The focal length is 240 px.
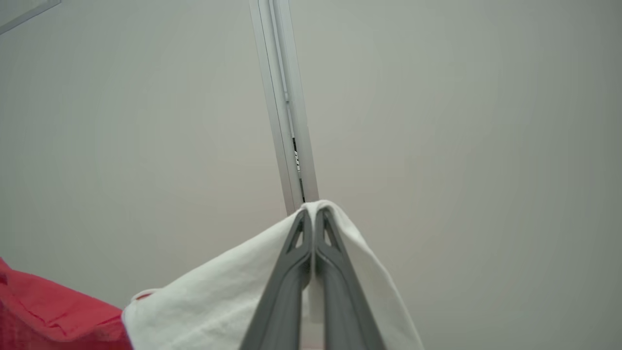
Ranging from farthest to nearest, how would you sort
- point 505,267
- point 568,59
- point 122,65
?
point 122,65, point 505,267, point 568,59

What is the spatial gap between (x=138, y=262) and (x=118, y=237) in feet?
0.271

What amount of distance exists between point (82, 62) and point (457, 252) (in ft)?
3.033

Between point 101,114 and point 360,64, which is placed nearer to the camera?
point 360,64

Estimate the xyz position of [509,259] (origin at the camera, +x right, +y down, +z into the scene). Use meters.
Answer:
(0.357, 0.152, 0.419)

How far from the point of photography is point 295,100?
1.569ft

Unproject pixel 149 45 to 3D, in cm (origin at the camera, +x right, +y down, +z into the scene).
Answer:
(-35.4, -28.4, 51.1)

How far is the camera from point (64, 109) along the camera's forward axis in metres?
0.568

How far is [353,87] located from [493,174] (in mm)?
290

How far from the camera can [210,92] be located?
505mm

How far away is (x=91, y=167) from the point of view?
574 millimetres

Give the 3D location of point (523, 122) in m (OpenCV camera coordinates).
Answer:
(0.350, -0.086, 0.382)

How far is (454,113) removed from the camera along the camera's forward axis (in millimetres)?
409

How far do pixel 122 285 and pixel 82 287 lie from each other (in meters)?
0.142

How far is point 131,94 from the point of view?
53.5cm

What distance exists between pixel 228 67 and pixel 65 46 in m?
0.442

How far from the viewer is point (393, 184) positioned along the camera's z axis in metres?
0.452

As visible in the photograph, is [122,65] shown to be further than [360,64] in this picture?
Yes

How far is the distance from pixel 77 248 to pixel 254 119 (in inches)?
23.79

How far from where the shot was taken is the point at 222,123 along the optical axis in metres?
0.510

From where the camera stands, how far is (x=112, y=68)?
53.3 centimetres

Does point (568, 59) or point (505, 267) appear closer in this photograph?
point (568, 59)

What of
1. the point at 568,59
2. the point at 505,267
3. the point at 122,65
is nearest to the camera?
the point at 568,59
